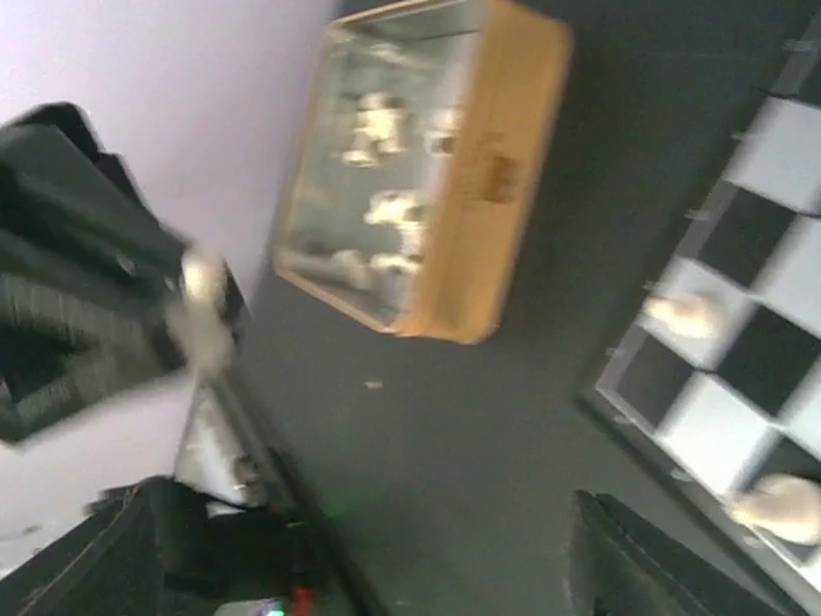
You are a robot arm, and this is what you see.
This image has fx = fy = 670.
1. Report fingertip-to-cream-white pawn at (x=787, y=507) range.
Around 16.9 cm, I'd say.
